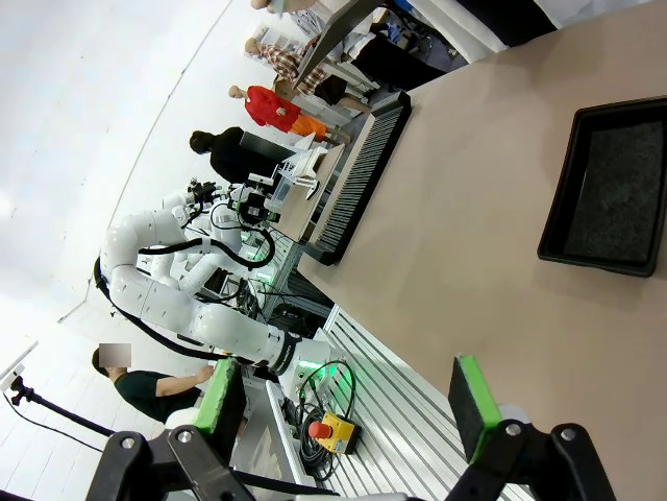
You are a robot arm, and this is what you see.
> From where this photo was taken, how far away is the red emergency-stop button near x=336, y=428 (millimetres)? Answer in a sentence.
Seen from the camera, the red emergency-stop button near x=336, y=428 lies at a depth of 778 millimetres.
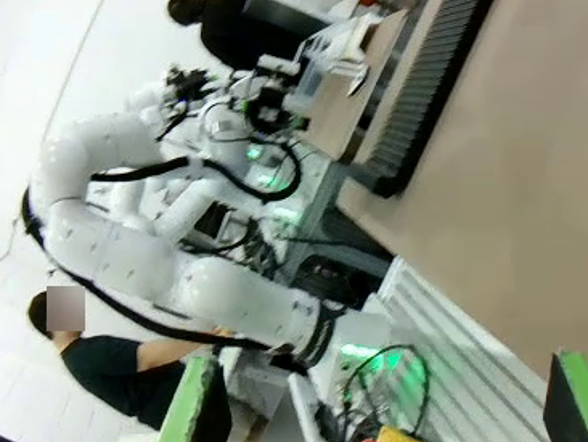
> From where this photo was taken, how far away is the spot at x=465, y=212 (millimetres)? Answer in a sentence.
Seen from the camera, the spot at x=465, y=212 lies at a depth of 682 millimetres.
